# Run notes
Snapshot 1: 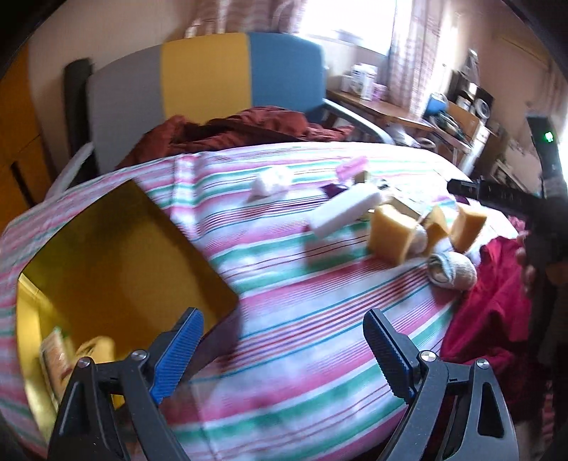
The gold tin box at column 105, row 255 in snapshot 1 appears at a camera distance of 234 mm.
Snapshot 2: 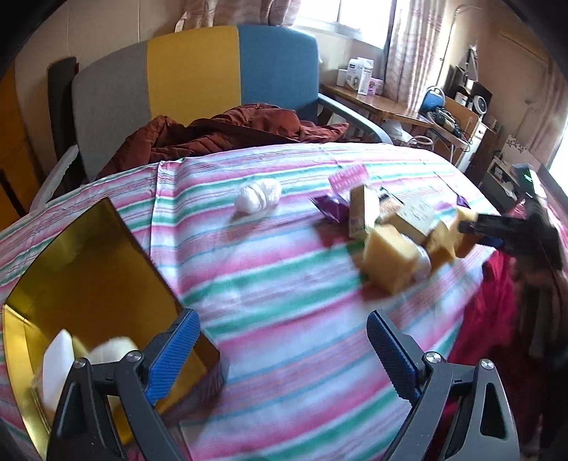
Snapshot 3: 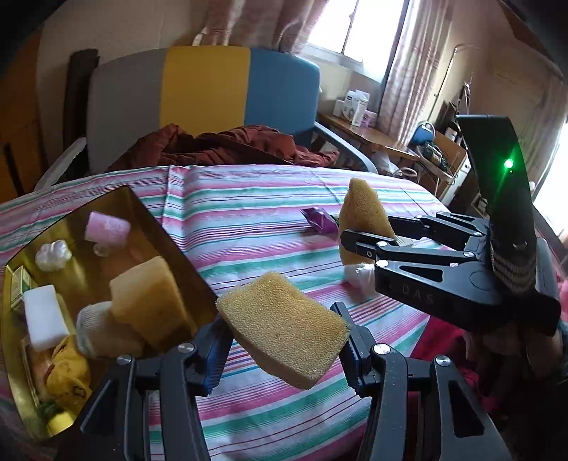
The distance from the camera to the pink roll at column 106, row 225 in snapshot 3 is 208 mm.
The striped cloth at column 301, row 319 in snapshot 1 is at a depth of 208 mm.
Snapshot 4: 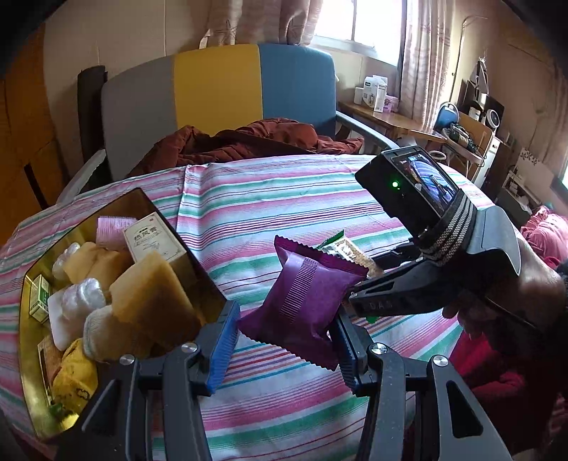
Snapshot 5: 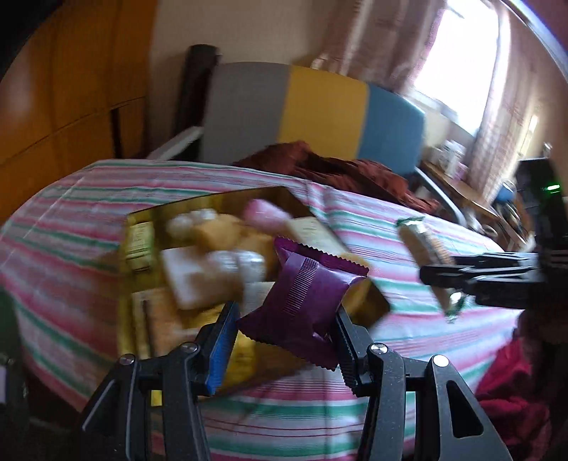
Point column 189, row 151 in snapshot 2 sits 428 mm from the camera.
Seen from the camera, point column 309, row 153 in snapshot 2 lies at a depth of 431 mm.
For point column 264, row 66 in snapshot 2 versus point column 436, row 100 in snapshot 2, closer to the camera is point column 264, row 66 in snapshot 2.
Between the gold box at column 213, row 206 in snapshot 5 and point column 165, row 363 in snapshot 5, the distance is 309 mm.
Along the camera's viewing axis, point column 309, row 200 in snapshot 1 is 337 mm out.
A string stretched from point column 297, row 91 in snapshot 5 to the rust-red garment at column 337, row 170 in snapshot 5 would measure 509 mm.
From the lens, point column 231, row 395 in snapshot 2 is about 157 mm away.
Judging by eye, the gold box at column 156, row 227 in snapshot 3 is 233 mm from the camera.
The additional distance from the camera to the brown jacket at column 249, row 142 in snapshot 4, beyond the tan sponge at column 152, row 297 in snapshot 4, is 399 mm.
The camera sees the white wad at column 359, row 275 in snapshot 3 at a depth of 286 mm.
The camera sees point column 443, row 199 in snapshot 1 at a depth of 409 mm.
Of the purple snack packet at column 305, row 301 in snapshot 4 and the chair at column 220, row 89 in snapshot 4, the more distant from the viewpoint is the chair.
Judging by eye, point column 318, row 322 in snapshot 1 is 207 mm from the camera.
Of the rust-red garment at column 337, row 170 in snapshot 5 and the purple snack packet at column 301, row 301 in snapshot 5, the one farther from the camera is the rust-red garment.
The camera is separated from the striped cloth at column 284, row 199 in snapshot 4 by 354 mm.
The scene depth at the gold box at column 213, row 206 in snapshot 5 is 340 mm.
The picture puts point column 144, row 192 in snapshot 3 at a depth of 346 mm.
